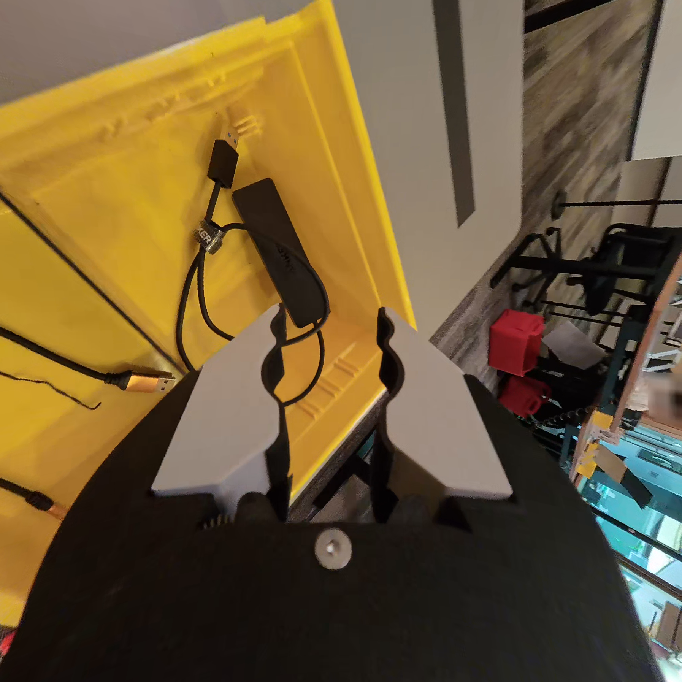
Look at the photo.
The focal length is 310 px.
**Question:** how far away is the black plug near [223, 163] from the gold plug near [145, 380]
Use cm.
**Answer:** 15.4 centimeters

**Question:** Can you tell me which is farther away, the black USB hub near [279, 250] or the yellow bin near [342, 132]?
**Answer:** the black USB hub

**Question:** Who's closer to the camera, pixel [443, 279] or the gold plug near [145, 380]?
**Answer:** the gold plug near [145, 380]

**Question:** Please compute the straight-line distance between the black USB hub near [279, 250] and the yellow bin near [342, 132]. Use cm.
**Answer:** 9.0 centimeters

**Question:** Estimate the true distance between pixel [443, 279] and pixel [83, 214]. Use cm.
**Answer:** 40.2 centimeters

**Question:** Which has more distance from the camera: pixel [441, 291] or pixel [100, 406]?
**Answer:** pixel [441, 291]

